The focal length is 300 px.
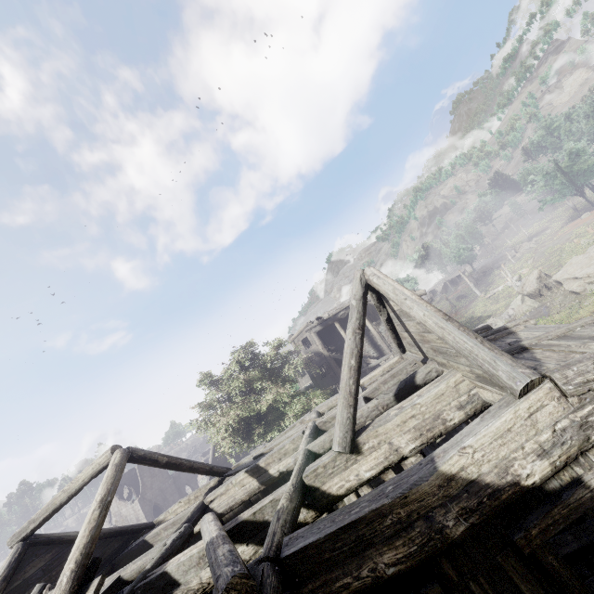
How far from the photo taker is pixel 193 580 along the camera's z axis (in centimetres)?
646

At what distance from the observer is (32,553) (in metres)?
9.62

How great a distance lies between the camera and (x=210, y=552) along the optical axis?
189 inches

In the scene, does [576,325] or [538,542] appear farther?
[576,325]

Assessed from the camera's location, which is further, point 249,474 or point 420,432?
point 249,474

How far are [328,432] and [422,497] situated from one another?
4.54 m

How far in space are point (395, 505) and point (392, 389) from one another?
14.6ft

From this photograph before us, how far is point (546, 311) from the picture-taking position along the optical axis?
2141cm

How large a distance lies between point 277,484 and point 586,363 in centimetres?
1248

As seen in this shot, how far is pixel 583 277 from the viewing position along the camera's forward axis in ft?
62.7

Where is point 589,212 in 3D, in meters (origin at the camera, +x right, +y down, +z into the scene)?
(41.22, -11.96, 41.81)

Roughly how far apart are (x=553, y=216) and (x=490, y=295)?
37014 mm

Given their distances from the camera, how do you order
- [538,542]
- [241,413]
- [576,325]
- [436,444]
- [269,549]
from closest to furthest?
[538,542] → [269,549] → [576,325] → [436,444] → [241,413]

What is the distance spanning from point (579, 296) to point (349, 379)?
2179cm

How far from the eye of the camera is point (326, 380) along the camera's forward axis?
2614 centimetres

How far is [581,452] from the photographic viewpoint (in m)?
3.58

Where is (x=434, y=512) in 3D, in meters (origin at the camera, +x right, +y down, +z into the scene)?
(1.75, 2.75, 3.78)

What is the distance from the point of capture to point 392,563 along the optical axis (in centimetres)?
373

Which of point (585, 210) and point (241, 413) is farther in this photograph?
point (585, 210)

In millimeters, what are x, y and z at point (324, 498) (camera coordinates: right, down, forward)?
(581, 4285, 6305)

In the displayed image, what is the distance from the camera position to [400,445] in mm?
6145

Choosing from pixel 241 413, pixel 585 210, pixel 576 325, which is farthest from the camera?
pixel 585 210

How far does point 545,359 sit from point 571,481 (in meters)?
1.95
